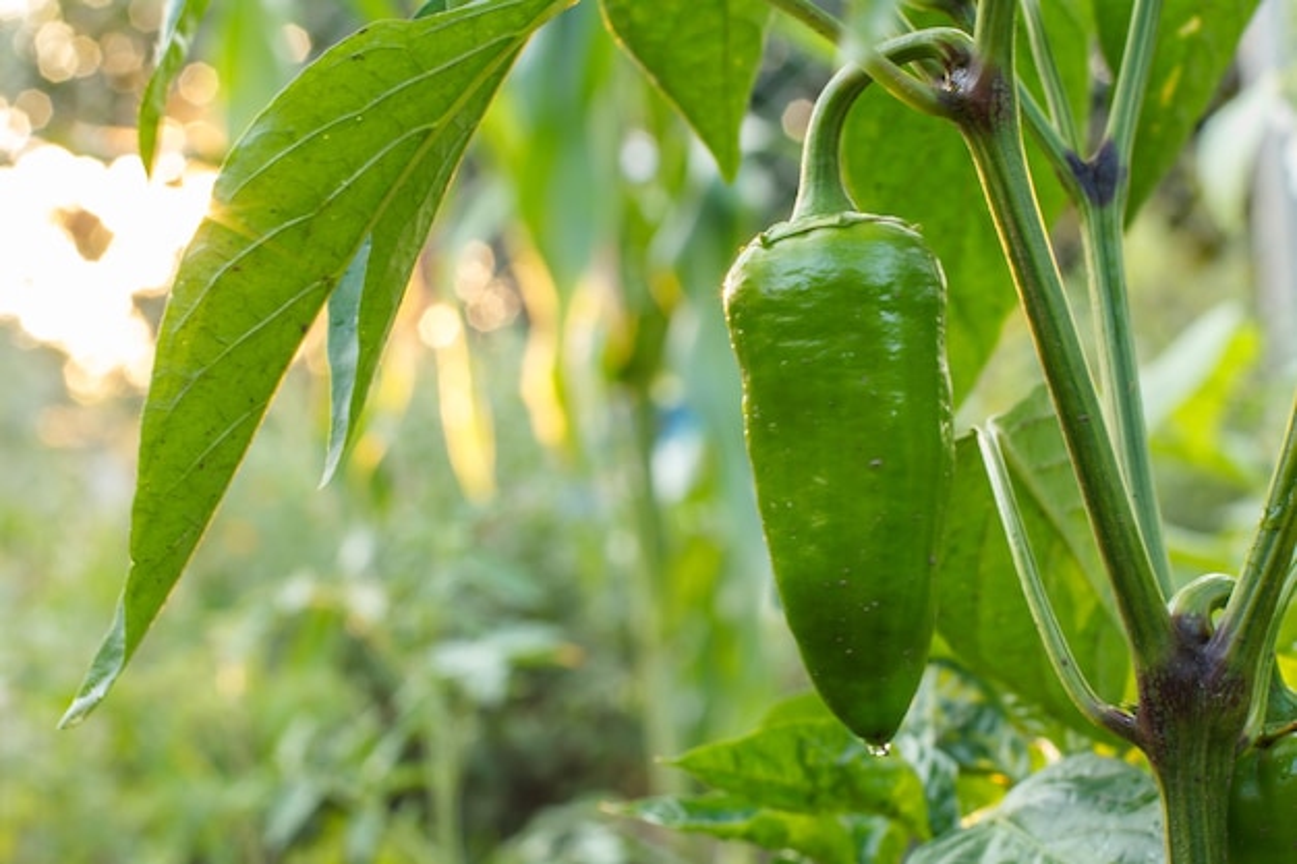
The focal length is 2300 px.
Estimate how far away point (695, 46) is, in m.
0.43
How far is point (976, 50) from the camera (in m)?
0.35
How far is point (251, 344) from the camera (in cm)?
37.1
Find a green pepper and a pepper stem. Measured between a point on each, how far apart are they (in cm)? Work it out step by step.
Green pepper: at (848, 434), depth ≈ 35.8 cm
Pepper stem: at (840, 104), depth ≈ 37.7 cm
Offset in the image plane ≈ 5.4 cm
Depth offset = 37.7 − 35.8 = 1.9 cm
Straight-line distance = √(offset in the image plane² + depth offset²) = √(5.4² + 1.9²) = 5.7 cm
